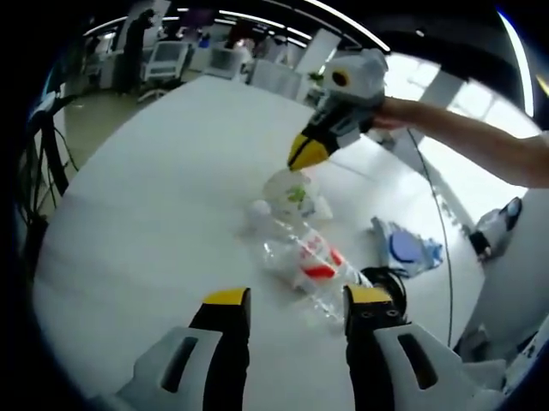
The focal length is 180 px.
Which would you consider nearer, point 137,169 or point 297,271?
point 297,271

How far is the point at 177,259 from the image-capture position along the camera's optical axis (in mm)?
154

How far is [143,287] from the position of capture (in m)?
0.12

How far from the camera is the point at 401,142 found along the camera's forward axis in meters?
1.29

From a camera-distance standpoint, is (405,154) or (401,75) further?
(401,75)

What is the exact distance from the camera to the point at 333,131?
210 millimetres

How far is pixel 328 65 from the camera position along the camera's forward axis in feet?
0.57

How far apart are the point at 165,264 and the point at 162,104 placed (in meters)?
0.44

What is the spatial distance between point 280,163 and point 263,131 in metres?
0.14

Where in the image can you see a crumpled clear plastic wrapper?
(296, 193)

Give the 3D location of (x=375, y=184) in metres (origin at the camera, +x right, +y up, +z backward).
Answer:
(0.261, 0.084, -0.529)

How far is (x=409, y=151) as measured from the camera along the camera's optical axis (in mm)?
1349

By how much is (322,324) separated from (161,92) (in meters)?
2.89

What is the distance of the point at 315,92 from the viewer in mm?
2708

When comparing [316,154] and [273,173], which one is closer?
[316,154]

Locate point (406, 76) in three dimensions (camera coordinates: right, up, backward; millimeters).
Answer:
(2235, 2647, -2302)

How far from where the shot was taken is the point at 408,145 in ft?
4.36

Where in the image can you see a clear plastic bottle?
(305, 257)

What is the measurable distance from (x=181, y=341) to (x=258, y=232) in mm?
170
